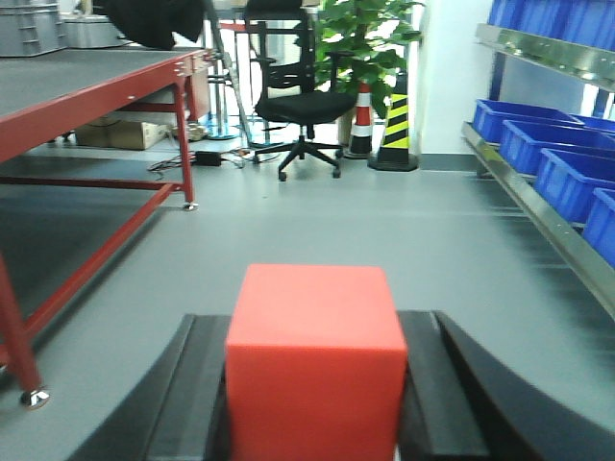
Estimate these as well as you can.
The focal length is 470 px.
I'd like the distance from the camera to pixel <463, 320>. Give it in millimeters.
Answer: about 1701 millimeters
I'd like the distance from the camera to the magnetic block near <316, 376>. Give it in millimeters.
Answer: about 86 millimeters
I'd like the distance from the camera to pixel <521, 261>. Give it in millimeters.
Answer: about 2058 millimeters
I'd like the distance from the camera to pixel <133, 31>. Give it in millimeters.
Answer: about 2546 millimeters
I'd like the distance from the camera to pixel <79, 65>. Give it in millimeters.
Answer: about 2067 millimeters
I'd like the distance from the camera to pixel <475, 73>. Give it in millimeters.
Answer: about 2848 millimeters
